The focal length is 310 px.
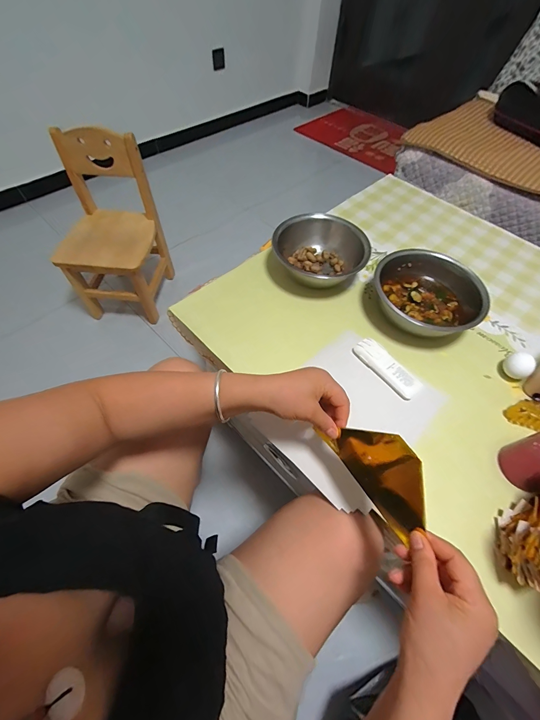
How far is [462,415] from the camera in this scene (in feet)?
1.690

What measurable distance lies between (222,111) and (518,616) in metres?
2.932

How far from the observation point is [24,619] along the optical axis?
0.192 metres

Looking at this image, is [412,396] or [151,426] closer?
[151,426]

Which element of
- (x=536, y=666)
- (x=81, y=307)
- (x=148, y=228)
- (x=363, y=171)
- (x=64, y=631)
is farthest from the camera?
(x=363, y=171)

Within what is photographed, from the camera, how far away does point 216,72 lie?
1.976 metres

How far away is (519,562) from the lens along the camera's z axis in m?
0.355

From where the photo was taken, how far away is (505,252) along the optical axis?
721 mm

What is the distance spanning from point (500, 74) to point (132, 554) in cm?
226.7

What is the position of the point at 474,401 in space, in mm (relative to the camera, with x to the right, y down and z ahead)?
(350, 71, 526)

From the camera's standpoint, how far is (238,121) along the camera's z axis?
2036 millimetres

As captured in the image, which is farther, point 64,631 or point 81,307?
point 81,307

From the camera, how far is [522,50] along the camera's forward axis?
134.8cm

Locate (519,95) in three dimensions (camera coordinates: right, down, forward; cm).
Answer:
(102.3, -108.6, 125.7)

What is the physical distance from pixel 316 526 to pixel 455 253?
2.208 ft

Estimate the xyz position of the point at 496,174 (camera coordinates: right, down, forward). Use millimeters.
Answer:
(794, -651, 1075)

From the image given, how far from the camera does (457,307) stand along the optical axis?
600 millimetres

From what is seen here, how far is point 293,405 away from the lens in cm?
36.0

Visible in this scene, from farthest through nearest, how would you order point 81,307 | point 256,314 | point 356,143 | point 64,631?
1. point 356,143
2. point 81,307
3. point 256,314
4. point 64,631

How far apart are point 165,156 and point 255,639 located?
7.256 feet

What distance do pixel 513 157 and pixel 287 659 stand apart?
1.581 metres

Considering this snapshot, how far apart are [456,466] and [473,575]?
218 mm

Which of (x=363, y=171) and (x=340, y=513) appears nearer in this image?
(x=340, y=513)
